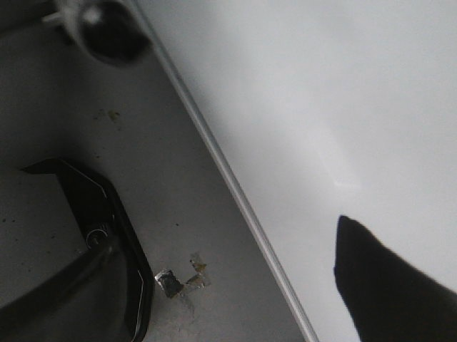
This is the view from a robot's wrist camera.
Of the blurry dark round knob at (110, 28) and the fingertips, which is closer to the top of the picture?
the blurry dark round knob at (110, 28)

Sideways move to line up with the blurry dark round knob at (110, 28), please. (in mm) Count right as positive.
-36

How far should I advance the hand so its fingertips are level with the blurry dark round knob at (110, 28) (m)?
0.009

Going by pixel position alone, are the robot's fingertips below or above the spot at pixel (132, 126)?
below

